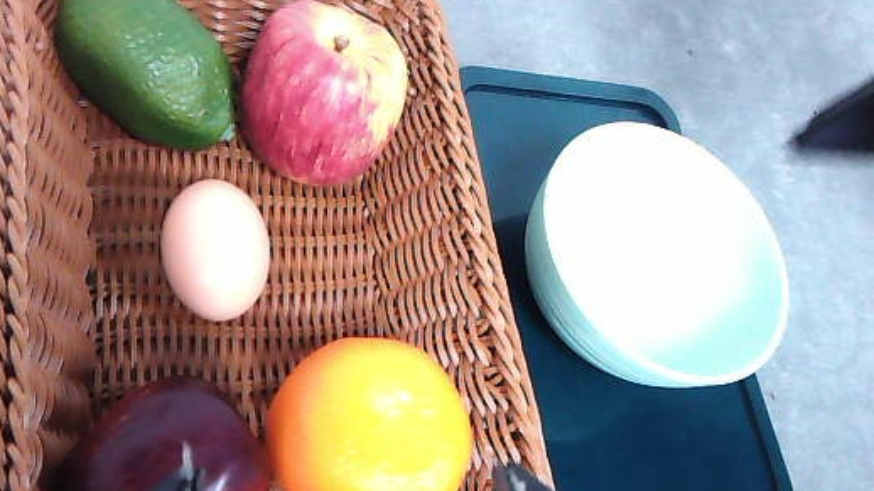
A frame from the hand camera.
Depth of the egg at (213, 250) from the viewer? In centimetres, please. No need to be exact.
30 centimeters

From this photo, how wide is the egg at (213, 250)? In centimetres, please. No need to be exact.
4 centimeters

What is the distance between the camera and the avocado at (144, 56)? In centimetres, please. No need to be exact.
31 centimeters

